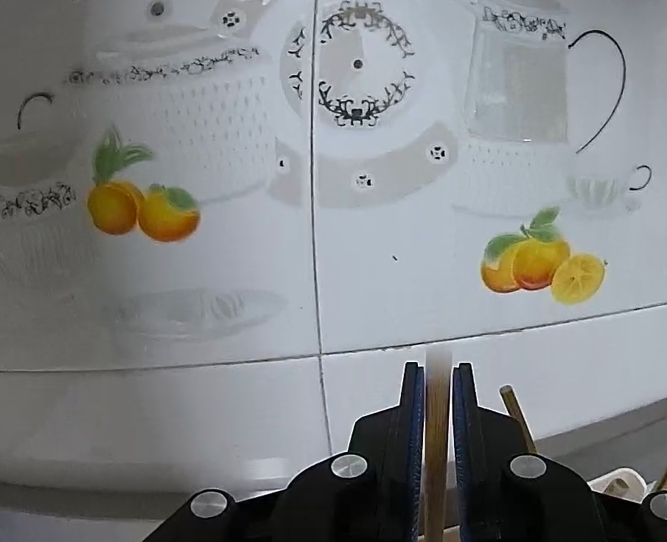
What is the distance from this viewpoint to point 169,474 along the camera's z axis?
290 mm

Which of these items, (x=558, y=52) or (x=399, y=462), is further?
(x=558, y=52)

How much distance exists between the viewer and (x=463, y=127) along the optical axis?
0.230 m

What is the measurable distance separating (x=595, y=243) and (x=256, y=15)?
251 millimetres

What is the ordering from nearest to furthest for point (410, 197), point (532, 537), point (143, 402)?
point (532, 537), point (410, 197), point (143, 402)

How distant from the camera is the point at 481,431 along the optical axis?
0.288 feet

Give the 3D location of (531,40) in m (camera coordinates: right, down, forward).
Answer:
(0.105, -0.131, 0.215)

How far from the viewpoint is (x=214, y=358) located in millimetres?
261

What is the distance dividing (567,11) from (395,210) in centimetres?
15.9

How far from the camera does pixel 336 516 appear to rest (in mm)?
69

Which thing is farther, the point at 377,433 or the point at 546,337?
the point at 546,337

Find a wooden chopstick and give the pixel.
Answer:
[432,529]

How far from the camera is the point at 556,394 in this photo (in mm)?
310

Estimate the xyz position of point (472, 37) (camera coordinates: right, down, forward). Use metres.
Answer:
(0.069, -0.125, 0.212)

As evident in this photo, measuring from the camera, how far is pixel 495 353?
11.29 inches

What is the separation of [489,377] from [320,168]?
7.14 inches

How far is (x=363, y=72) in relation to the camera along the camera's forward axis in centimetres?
21.5

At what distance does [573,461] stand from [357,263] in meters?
0.250
